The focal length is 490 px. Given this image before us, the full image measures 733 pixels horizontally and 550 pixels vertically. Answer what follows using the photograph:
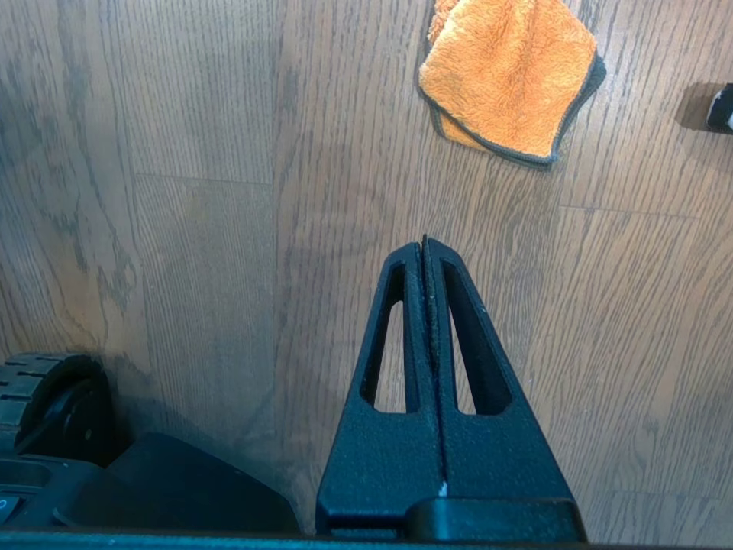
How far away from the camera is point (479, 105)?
36.7 centimetres

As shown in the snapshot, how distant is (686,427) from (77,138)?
2.173 ft

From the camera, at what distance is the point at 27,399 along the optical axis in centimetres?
41.9

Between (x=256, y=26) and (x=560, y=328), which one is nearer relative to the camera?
(x=256, y=26)

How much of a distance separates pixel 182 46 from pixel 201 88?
0.114 feet

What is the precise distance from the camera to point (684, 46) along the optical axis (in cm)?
37.5

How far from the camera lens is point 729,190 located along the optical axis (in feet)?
1.36

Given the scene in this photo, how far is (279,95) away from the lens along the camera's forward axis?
1.363 ft

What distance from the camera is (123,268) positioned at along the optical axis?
1.596 feet

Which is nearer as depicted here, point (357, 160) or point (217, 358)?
point (357, 160)

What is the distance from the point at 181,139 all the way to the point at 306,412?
0.30 meters

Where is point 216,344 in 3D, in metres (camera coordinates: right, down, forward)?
(-0.155, 0.072, 0.508)

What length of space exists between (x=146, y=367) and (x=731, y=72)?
0.60 meters

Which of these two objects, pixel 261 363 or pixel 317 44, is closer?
pixel 317 44

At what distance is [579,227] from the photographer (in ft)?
1.42

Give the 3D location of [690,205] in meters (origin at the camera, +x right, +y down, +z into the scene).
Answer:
(0.284, -0.061, 0.420)

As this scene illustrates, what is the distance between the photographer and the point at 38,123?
441 millimetres

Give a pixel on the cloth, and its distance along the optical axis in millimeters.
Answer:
[510, 76], 359 millimeters
